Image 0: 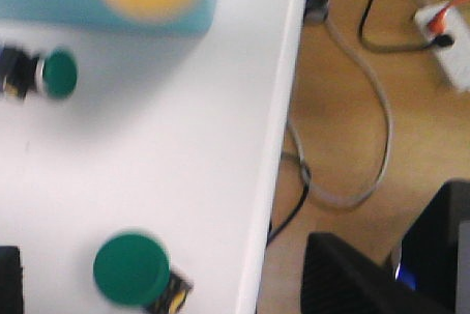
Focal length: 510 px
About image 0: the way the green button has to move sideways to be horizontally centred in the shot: right.
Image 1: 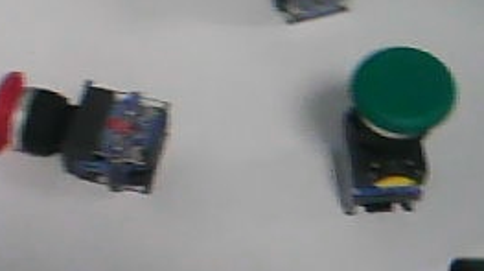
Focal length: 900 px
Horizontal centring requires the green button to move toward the left.
